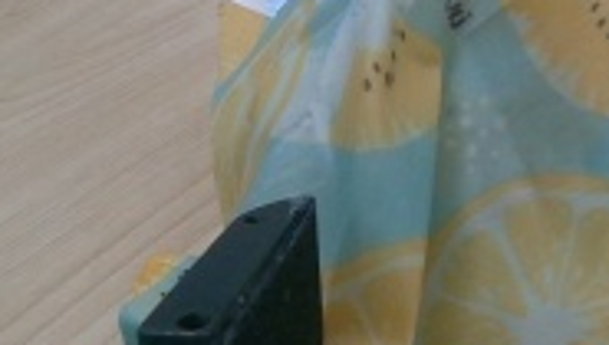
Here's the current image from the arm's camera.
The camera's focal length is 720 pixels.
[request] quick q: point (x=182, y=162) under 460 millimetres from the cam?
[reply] yes
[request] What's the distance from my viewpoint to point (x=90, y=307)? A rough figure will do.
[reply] The picture puts point (x=90, y=307) at a depth of 235 millimetres.
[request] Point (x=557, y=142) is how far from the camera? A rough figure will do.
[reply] Point (x=557, y=142) lies at roughly 101 millimetres from the camera.
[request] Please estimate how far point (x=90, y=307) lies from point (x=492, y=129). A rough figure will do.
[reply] The actual distance between point (x=90, y=307) and point (x=492, y=129) is close to 168 millimetres.
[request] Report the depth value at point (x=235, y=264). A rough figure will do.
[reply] By my estimate, point (x=235, y=264) is 83 millimetres from the camera.
